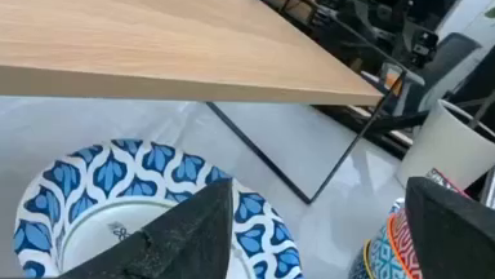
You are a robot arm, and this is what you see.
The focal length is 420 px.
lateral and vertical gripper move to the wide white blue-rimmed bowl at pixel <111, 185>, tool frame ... left by 134 mm and down by 89 mm
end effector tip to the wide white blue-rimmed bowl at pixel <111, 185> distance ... 235 mm
